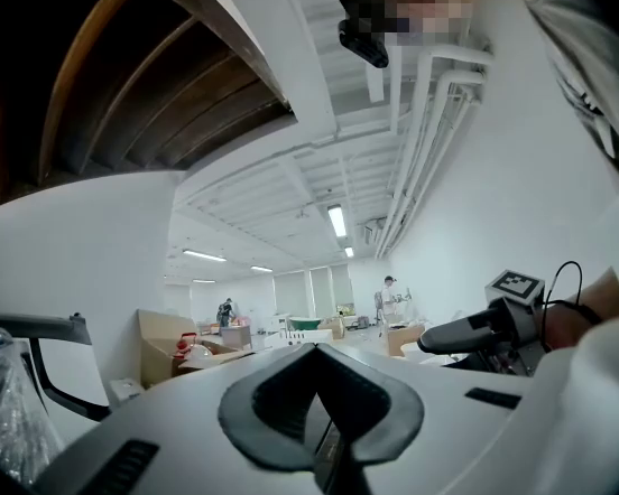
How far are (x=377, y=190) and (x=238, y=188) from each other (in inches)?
80.59

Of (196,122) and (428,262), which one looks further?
(428,262)

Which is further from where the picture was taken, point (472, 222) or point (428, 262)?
point (428, 262)

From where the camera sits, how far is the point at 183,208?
2.076 m

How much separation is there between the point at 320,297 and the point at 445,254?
11.886ft

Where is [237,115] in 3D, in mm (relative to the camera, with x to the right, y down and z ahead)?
(-508, -930, 995)

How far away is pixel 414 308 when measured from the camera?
3251mm

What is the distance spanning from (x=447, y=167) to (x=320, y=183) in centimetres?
154.8

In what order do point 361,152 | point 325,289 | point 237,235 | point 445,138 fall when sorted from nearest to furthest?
point 445,138 → point 361,152 → point 237,235 → point 325,289

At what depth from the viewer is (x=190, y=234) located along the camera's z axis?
2990mm

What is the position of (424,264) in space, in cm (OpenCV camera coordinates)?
(195.1, 26.9, 252.1)

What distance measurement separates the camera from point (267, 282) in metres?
5.185

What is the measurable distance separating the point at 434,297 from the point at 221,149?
3342 mm

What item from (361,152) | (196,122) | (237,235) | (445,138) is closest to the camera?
(196,122)

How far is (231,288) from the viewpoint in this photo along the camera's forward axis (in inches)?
206.60

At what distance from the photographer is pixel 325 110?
1027 millimetres

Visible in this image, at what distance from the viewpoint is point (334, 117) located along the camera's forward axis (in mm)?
1087

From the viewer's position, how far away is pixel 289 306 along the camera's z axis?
16.358 ft

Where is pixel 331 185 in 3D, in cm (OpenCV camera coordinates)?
(30.1, -87.7, 231.0)

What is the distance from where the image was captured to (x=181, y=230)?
8.999 feet

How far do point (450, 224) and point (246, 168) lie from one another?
2260 mm

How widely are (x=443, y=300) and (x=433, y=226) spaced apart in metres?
1.059

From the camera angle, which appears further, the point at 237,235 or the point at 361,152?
the point at 237,235
